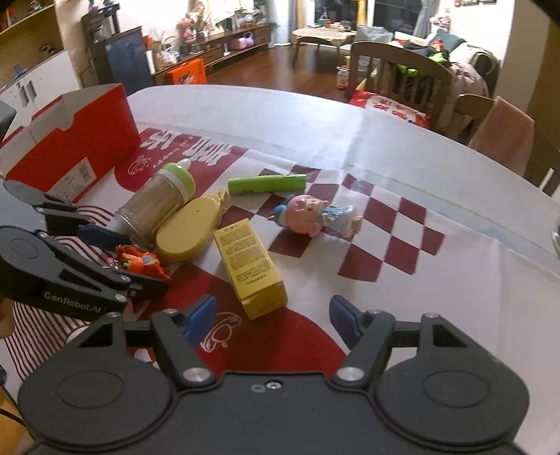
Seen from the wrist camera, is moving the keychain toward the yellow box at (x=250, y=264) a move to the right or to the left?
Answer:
right
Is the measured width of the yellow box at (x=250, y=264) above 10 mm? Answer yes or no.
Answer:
yes
